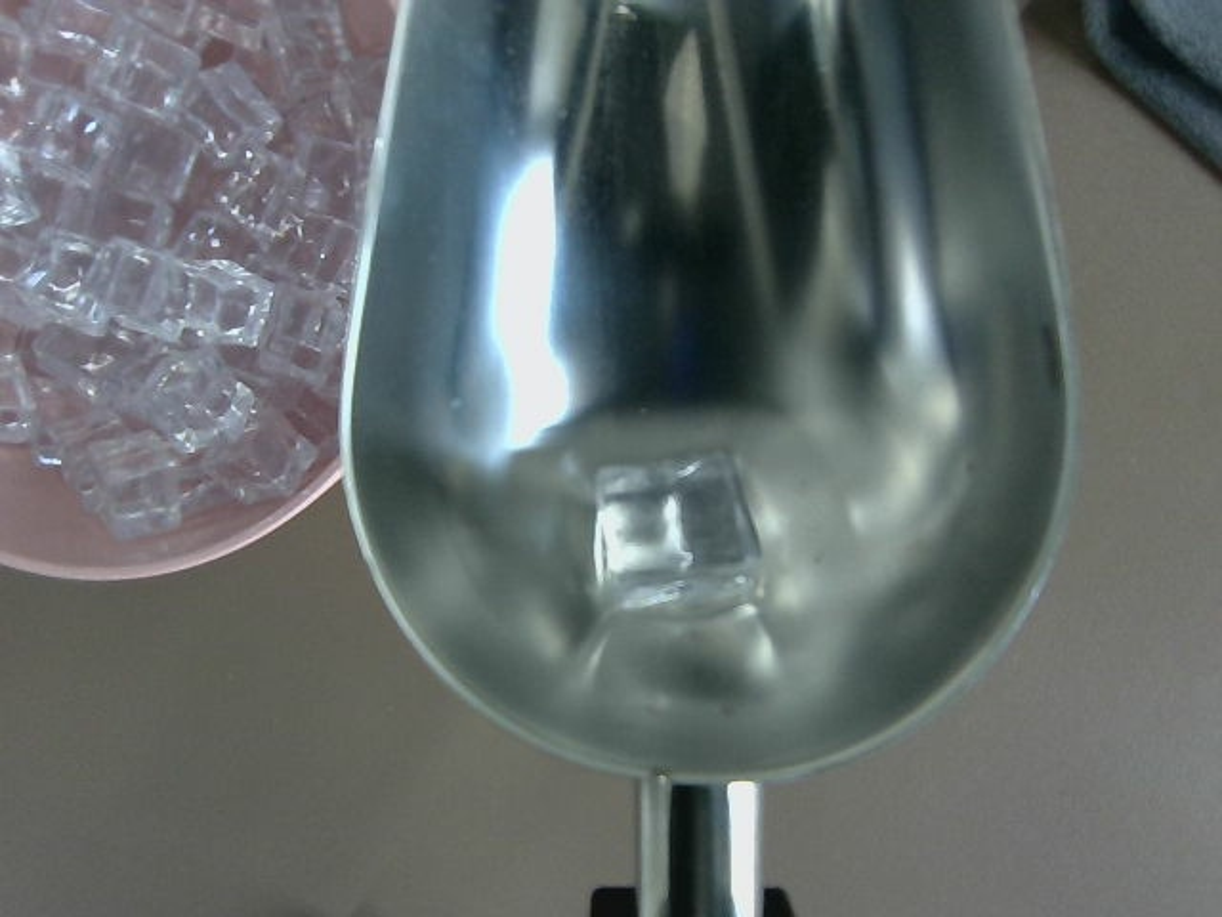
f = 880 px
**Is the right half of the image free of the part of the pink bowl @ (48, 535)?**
yes

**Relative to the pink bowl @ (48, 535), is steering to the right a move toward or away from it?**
away from

